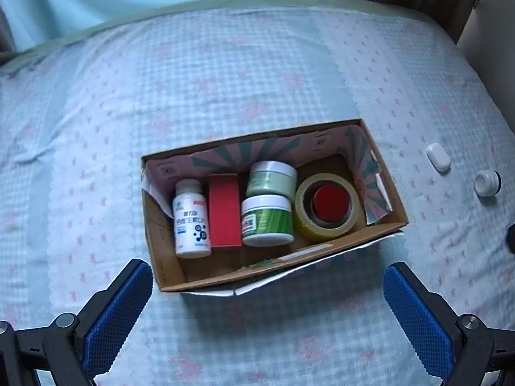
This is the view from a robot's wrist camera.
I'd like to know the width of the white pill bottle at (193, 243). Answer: about 4.5 cm
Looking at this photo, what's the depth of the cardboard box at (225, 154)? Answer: about 35.9 cm
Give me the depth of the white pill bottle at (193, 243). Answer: about 33.1 cm
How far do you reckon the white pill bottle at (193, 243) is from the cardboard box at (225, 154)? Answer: about 12.3 cm
